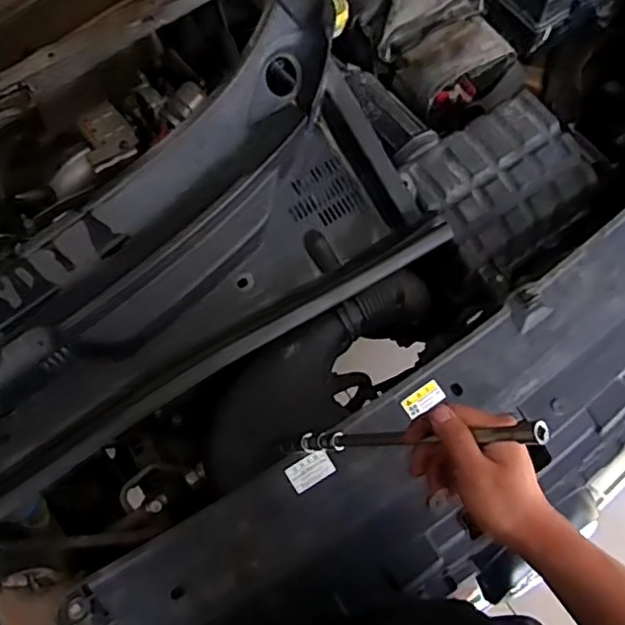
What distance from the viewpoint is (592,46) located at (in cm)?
113.9

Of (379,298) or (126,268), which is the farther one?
(379,298)

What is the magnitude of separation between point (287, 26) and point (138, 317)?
0.34 metres

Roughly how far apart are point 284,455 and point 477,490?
0.27 meters

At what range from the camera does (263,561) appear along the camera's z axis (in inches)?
25.64

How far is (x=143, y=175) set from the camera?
62.1 centimetres

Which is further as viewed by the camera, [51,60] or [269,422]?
[51,60]

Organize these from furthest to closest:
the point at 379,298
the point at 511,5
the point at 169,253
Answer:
the point at 511,5, the point at 379,298, the point at 169,253

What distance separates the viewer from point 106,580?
0.63 meters

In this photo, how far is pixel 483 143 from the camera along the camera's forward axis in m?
0.92

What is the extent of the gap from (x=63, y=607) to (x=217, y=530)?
0.18 meters

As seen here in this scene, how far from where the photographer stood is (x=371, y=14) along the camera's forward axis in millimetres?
1025

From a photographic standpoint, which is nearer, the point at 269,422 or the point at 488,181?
the point at 269,422

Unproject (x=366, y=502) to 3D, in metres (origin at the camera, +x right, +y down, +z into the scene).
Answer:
(0.062, 0.219, 0.693)

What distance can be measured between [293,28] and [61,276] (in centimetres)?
35.5

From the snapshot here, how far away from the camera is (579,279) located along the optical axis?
794 mm

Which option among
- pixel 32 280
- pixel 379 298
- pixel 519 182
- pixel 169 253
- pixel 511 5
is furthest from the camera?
pixel 511 5

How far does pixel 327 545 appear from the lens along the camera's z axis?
26.57 inches

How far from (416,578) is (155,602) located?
0.961 feet

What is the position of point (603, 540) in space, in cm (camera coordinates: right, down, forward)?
(73.5, 57.8, 151.8)

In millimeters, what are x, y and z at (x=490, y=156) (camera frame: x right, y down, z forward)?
(255, -221, 916)

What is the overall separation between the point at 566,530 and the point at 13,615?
0.55 metres

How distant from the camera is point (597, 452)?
30.72 inches
